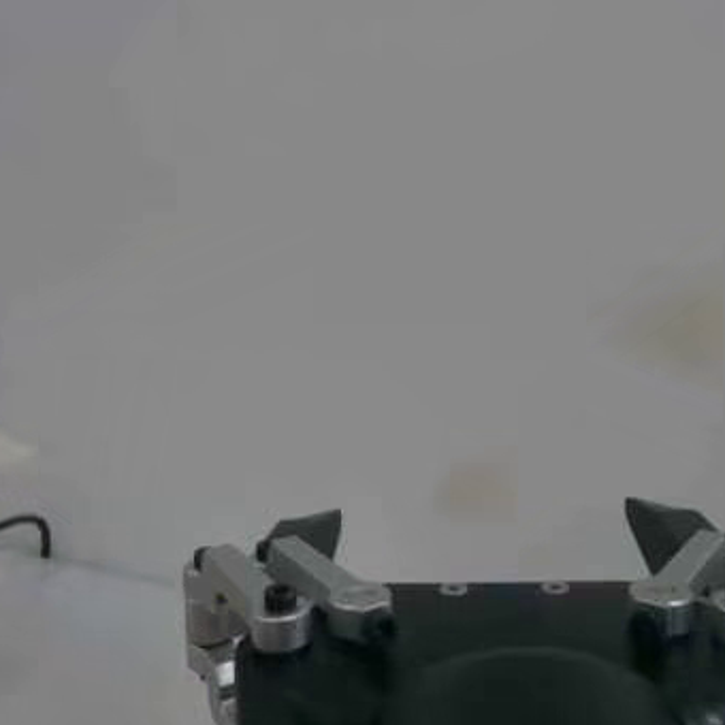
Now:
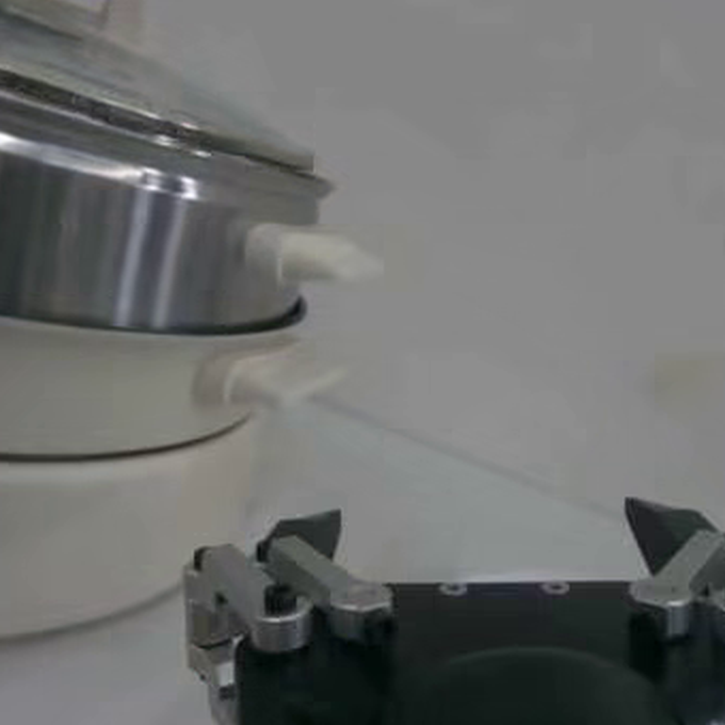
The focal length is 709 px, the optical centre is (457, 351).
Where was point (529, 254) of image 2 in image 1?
[298, 380]
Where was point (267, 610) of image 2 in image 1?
on the gripper
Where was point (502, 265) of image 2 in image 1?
[271, 394]
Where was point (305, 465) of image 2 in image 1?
[46, 657]
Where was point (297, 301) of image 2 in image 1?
out of view
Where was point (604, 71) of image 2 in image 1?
[347, 189]
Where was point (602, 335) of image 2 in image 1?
[384, 454]
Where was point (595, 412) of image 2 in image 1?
[390, 535]
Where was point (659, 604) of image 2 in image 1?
on the gripper
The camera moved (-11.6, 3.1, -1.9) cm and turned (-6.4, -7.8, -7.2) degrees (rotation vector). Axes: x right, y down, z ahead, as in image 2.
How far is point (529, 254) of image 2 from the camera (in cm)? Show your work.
Match in image 1: (298, 380)
Lens distortion: small
With the camera's turn undone = (298, 380) rotated by (6.4, 7.8, 7.2) degrees = (399, 287)
Shift in x = 399 - 529 = -130 px
Pixels from centre = 399 - 457 = -58 px
Depth = (focal length * move right - pixels from centre * move ahead) / shift = (709 * (-11.6) - (-58) * (-1.9)) / (-130) = (-8224.4 - 110.2) / (-130) = -8334.6 / (-130) = 64.1 cm
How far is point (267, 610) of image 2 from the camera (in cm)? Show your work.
Match in image 1: it moves with the camera, so can't triangulate
Estimated depth: about 14.8 cm
